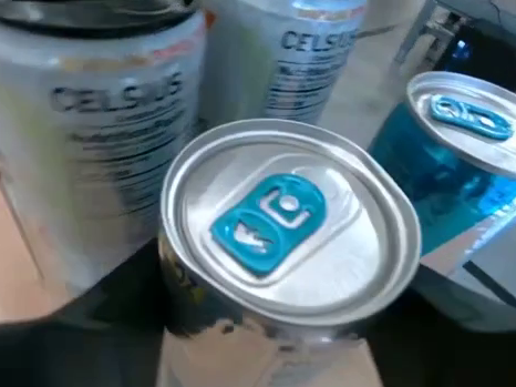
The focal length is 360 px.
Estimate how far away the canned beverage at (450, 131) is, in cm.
11.0
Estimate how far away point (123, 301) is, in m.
0.069
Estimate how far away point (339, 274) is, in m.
0.070
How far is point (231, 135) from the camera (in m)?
0.087
